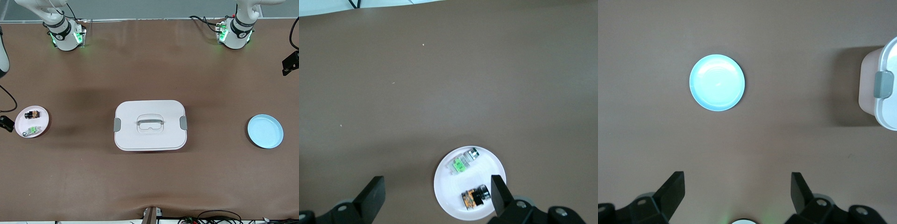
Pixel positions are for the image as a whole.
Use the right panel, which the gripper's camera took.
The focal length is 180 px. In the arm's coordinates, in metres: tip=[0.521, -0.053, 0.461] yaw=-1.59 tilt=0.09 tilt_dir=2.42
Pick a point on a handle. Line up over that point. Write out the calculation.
Handle: pixel (883, 89)
Where the gripper would land: (754, 110)
Offset right in the picture ~ 0.318 m
Offset up in the picture ~ 0.072 m
Picture right, in the arm's axes = (cos(yaw), sin(yaw)) = (cos(-1.59), sin(-1.59)) = (-0.019, -1.000)
Picture up, in the arm's axes = (-sin(yaw), cos(yaw)) = (1.000, -0.019)
Move = offset right * picture right + offset up * picture up = 0.318 * (-0.019, -1.000) + 0.072 * (1.000, -0.019) = (0.066, -0.319) m
Goal = tip + move = (0.521, -0.053) + (0.066, -0.319) = (0.587, -0.372) m
Distance to move = sqrt(0.066**2 + (-0.319)**2) = 0.326 m
Lined up before the move (within 0.02 m)? 0.326 >= 0.02, so no
